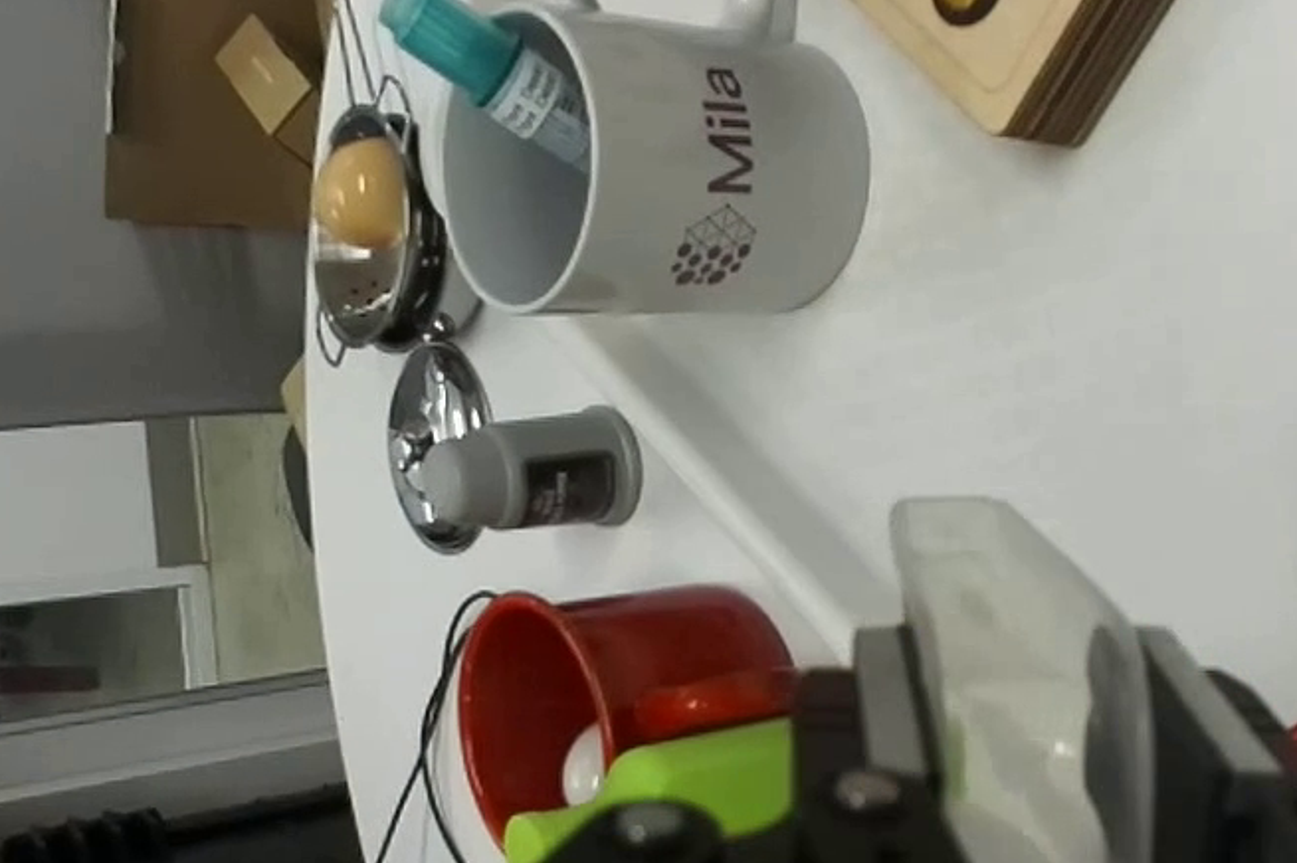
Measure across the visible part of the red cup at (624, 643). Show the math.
True span ≈ 10.2 cm
Opposite edges: (461, 745), (717, 587)
Span in pixels = √((717 − 461)² + (745 − 587)²) = 301 px
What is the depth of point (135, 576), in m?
2.360
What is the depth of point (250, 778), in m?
1.222
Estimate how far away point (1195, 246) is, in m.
0.346
